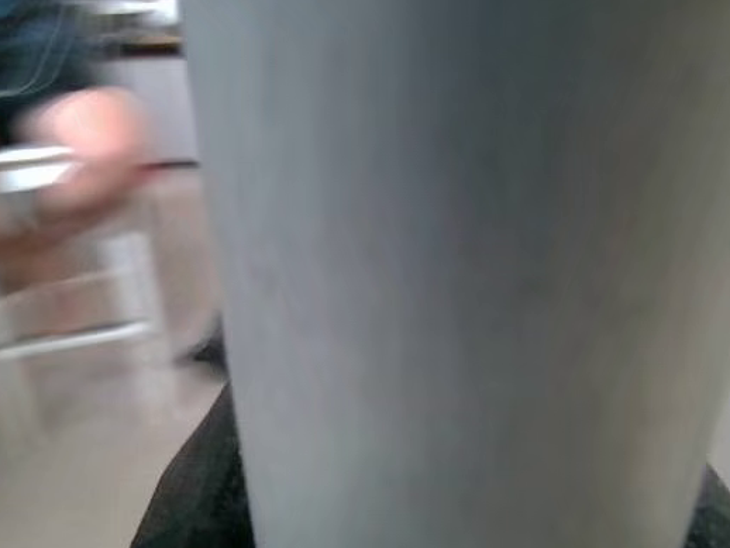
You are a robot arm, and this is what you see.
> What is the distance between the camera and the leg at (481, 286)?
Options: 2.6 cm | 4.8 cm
4.8 cm
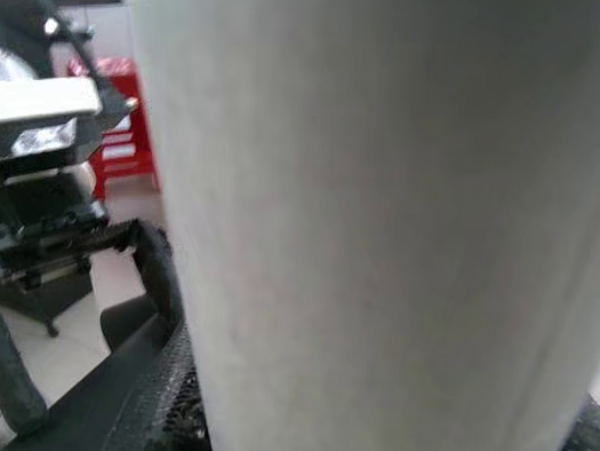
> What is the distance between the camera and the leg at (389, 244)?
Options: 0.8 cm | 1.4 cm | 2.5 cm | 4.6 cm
4.6 cm
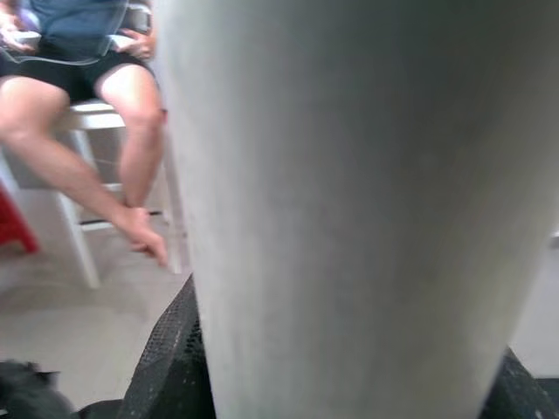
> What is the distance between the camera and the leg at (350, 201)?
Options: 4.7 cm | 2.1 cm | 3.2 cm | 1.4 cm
4.7 cm
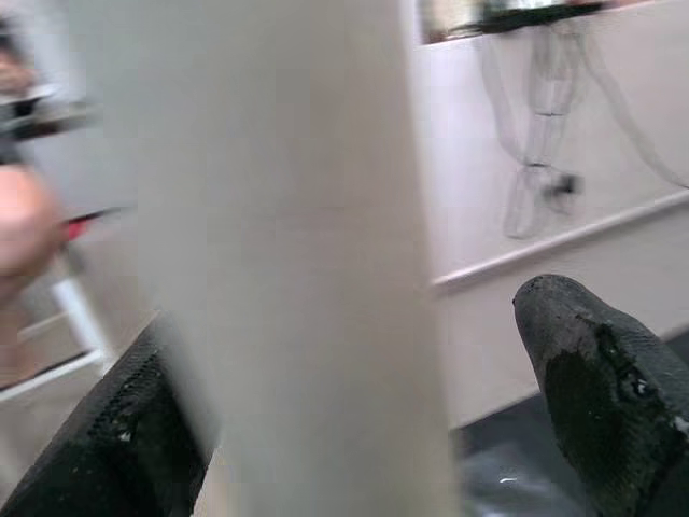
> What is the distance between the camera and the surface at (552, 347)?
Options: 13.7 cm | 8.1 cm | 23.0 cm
8.1 cm
